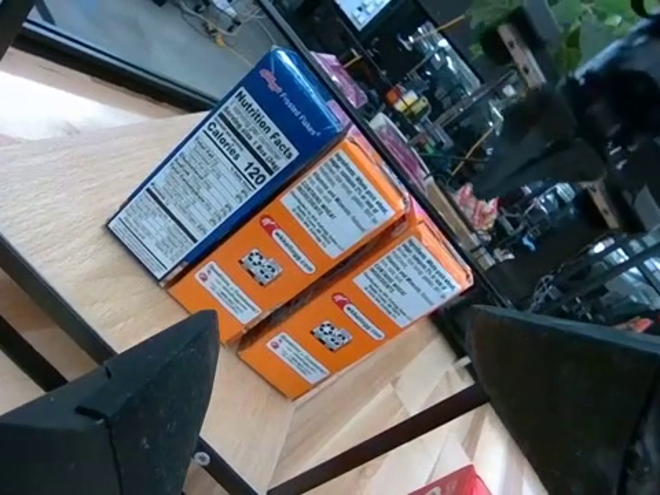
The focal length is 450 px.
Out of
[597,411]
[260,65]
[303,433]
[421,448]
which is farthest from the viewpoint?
[421,448]

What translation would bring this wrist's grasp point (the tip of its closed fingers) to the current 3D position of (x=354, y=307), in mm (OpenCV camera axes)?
(8, 8, 98)

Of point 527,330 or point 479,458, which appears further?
point 479,458

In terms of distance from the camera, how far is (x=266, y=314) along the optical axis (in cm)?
21.7

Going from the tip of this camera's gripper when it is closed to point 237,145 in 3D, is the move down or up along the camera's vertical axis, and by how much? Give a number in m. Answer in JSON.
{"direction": "up", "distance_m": 0.061}

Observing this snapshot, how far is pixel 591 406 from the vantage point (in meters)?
0.067

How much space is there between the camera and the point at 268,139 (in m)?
0.177

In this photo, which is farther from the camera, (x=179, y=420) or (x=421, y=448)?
(x=421, y=448)

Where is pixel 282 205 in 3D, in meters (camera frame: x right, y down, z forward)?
(-0.021, -0.018, 0.190)

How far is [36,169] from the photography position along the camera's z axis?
199mm

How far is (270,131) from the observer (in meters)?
0.176

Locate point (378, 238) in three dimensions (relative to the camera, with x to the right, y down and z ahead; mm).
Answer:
(22, -4, 209)

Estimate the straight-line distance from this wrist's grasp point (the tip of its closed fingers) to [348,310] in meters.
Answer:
0.100

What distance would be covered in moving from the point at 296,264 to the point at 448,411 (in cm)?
8.8

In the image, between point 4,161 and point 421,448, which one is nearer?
point 4,161

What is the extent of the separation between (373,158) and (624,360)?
0.126m

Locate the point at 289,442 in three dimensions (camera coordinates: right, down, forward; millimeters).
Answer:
(-29, 136, 307)

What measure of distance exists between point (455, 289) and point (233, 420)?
12.1 cm

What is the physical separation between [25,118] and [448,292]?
0.981 ft

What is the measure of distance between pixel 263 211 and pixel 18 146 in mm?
123

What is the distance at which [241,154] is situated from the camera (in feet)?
0.597

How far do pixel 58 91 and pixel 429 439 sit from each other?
513 mm

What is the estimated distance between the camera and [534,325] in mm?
83

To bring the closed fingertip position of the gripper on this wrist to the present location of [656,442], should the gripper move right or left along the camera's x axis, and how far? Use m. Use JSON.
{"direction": "right", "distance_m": 0.037}

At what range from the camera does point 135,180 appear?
0.251 metres

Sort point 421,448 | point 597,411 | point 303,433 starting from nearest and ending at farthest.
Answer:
point 597,411, point 303,433, point 421,448

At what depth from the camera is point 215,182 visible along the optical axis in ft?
0.620
